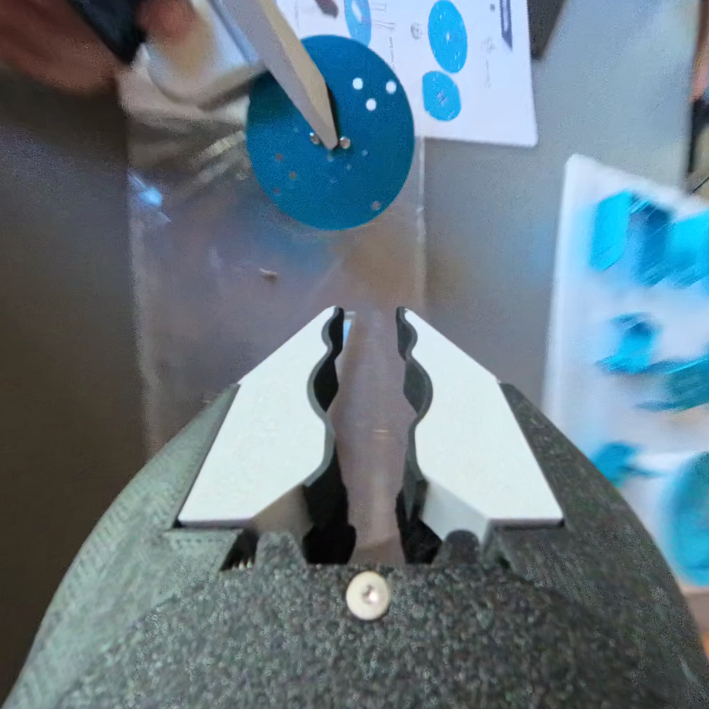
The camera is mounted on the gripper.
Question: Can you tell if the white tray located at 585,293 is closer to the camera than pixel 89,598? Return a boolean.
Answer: False

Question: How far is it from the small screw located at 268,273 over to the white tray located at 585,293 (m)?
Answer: Just about 0.254 m.

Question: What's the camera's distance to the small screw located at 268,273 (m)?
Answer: 0.223 m, roughly.

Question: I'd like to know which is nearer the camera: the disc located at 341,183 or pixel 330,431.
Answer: Pixel 330,431, by the look of it.

